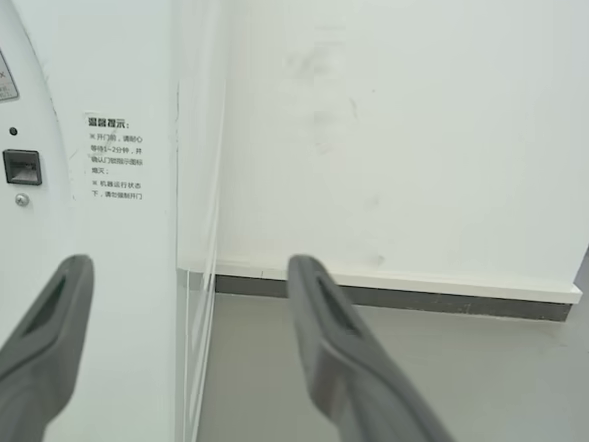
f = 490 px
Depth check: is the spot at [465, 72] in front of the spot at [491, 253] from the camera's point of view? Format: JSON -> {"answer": true}
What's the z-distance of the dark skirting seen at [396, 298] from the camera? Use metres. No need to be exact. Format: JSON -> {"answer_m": 1.03}
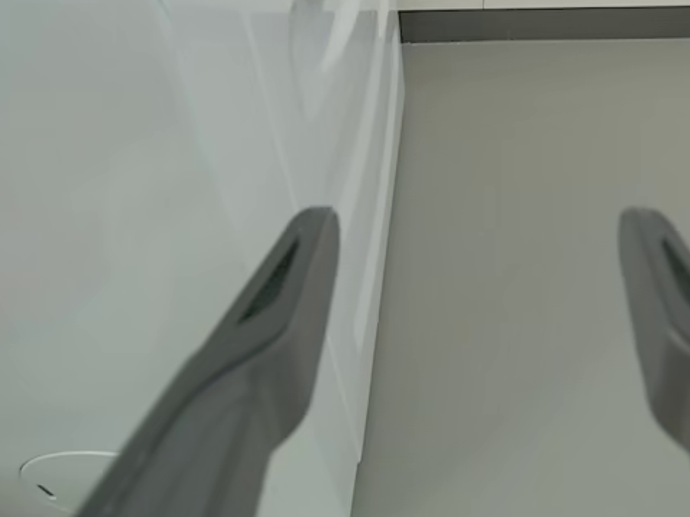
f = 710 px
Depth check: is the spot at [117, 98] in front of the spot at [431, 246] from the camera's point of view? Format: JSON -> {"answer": true}
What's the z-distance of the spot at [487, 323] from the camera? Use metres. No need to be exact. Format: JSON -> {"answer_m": 0.57}
